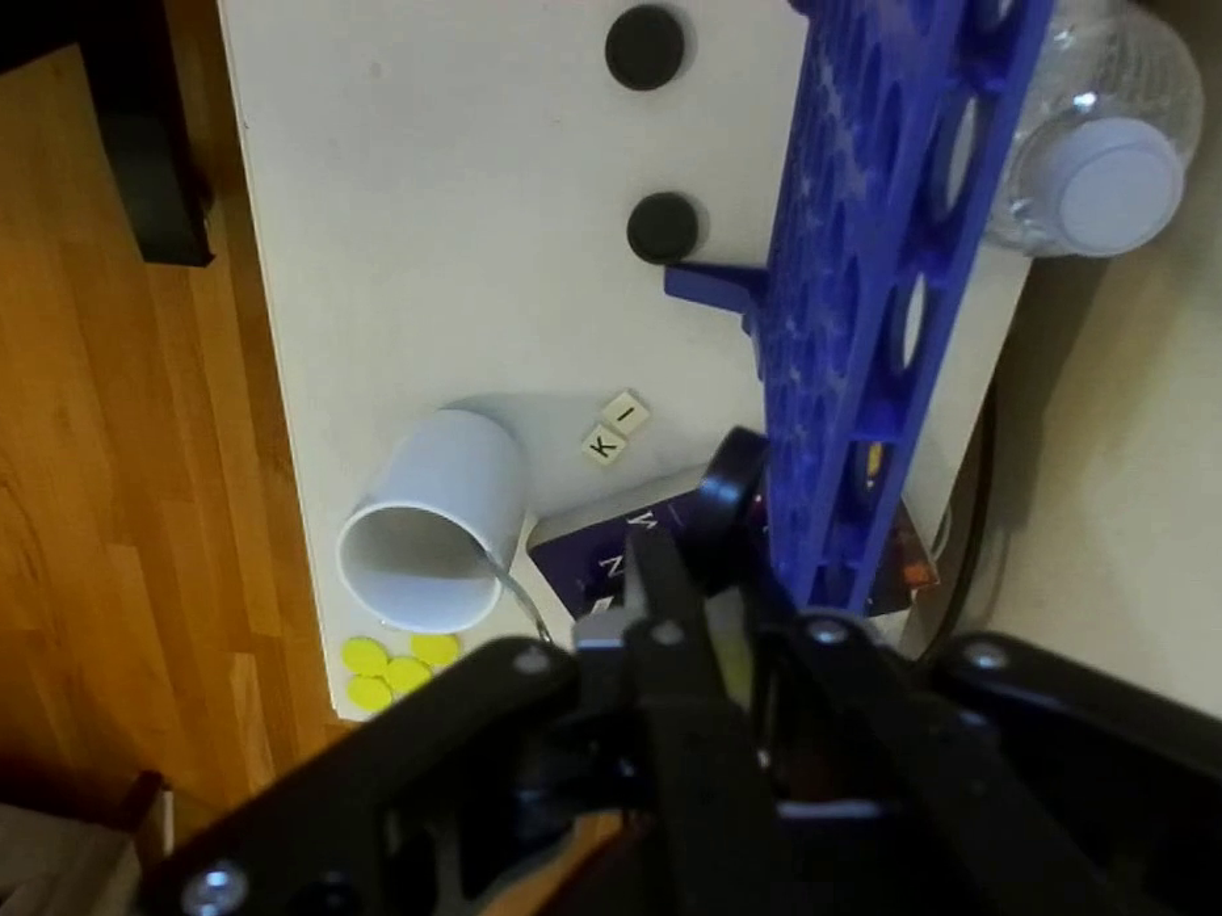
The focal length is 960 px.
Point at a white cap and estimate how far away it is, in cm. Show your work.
Position in the image: (1111, 175)
Opposite edges: (1061, 140), (1156, 234)
Span in the image = √((1156 - 1061)² + (234 - 140)²) = 134 px
True span ≈ 2.9 cm
Depth = focal length · true span / span in the image = 960 · 2.9 / 134 = 20.8 cm
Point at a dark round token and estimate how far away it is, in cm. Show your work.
Position in the image: (643, 37)
Opposite edges: (605, 47), (684, 47)
Span in the image = 684 - 605 = 79 px
True span ≈ 3.2 cm
Depth = focal length · true span / span in the image = 960 · 3.2 / 79 = 38.9 cm
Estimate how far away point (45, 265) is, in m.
1.223
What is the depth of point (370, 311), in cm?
48.2
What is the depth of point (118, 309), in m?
1.244
